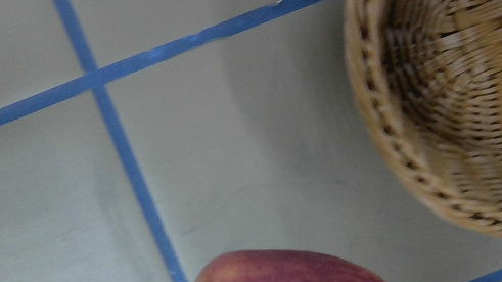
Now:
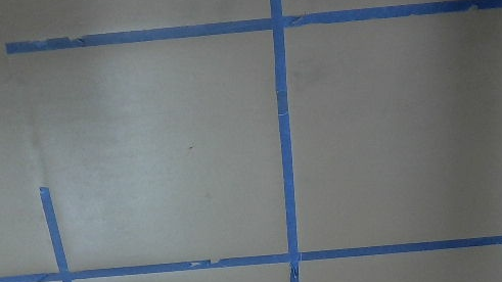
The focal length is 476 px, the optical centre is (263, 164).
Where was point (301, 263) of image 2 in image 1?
out of view
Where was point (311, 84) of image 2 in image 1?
out of view
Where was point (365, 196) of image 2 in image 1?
out of view
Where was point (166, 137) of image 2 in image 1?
out of view
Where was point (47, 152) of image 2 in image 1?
out of view
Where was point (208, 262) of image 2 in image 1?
out of view
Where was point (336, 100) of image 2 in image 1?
out of view
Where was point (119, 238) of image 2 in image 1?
out of view
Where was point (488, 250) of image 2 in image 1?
out of view
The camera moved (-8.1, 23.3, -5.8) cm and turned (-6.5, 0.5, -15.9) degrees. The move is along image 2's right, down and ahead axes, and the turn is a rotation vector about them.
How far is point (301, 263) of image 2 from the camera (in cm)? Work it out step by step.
Same point in image 1: out of view, so can't triangulate
Estimated depth ≈ 51.0 cm
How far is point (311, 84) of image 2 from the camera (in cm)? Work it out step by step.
Same point in image 1: out of view, so can't triangulate
Estimated depth ≈ 45.0 cm
